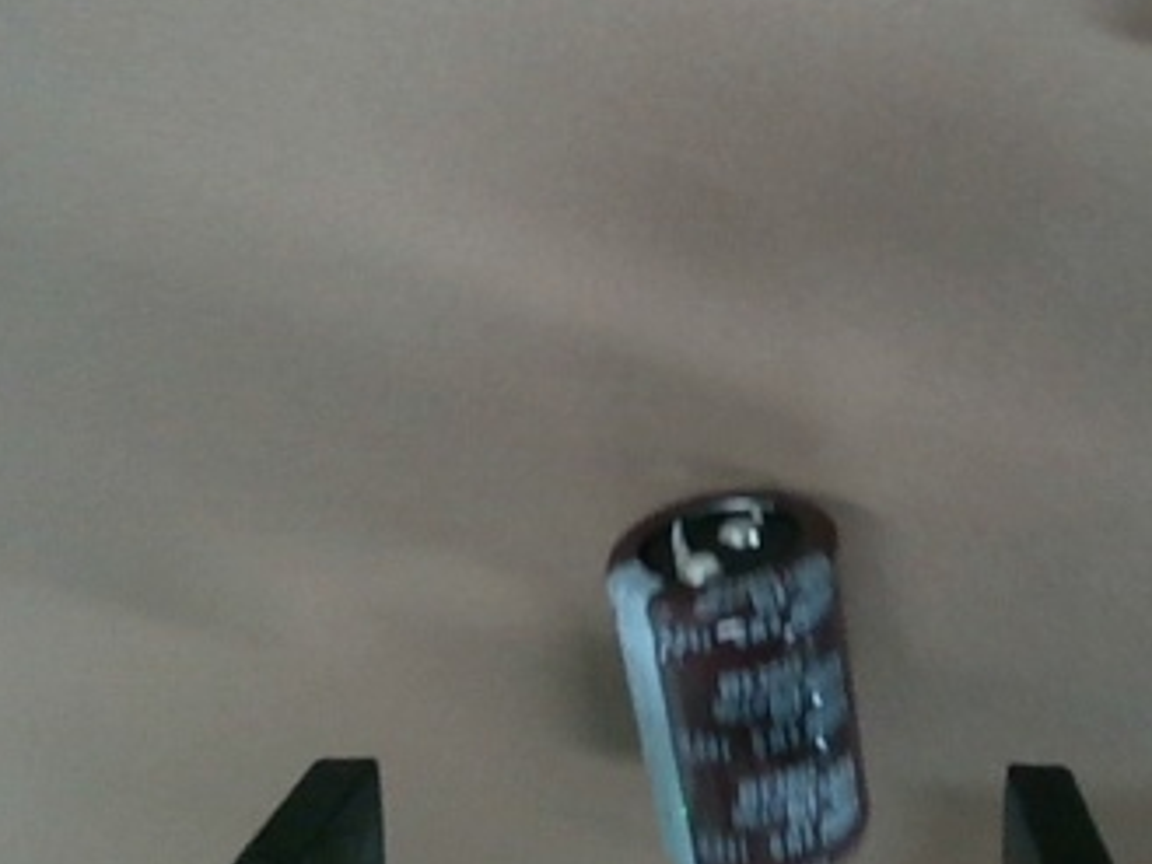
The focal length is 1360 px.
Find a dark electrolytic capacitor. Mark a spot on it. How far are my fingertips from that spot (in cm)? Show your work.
Where the fingertips would meet: at (689, 863), depth: about 16.4 cm
Dark electrolytic capacitor: at (744, 697), depth: about 17.4 cm
Forward = object depth - fingertip depth = 17.4 - 16.4 = 1.0 cm
Right of the fingertips: about 0.6 cm
Down from the fingertips: about -1.8 cm
Distance = sqrt(forward^2 + right^2 + down^2) = sqrt(1.0^2 + 0.6^2 + (-1.8)^2) = 2.1 cm
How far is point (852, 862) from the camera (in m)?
0.21
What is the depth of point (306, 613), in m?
0.20
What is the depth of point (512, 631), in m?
0.20
